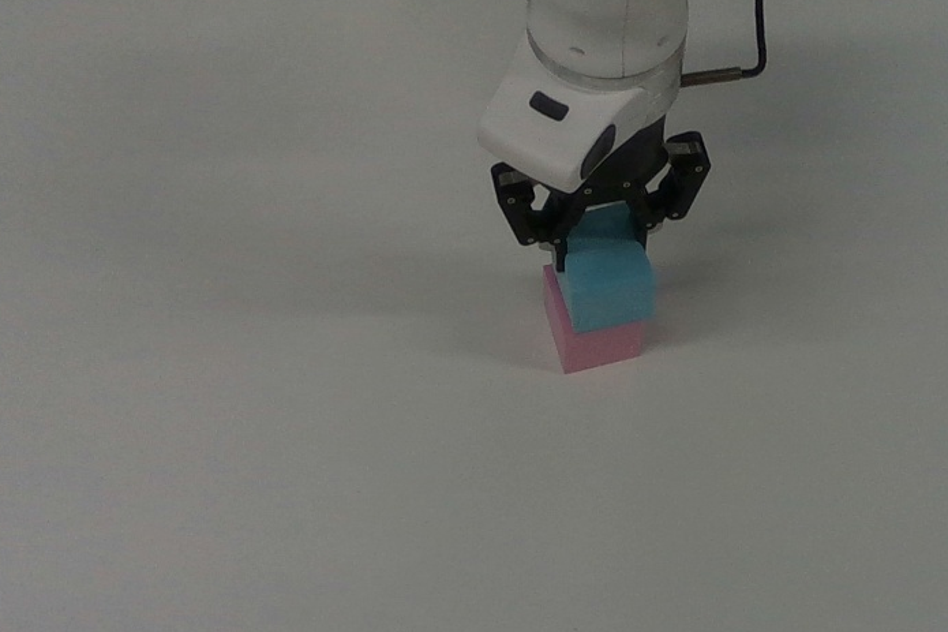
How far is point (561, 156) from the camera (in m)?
0.64
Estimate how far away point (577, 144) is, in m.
0.64
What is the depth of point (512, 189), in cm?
76.1
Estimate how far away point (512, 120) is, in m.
0.65
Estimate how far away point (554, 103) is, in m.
0.65
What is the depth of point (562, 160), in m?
0.64
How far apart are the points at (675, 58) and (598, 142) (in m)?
0.06
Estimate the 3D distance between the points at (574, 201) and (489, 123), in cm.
12.7
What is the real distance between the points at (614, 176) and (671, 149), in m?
0.07
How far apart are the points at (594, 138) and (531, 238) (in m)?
0.17
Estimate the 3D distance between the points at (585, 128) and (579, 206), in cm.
13.7
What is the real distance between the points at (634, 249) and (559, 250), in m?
0.06
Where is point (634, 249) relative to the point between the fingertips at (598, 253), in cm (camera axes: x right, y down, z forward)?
2.6, -0.2, -0.7
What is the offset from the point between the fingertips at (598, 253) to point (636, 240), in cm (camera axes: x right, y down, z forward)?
2.7, -0.7, -1.3
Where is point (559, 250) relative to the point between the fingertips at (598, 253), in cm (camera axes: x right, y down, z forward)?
-2.6, 0.3, -3.3
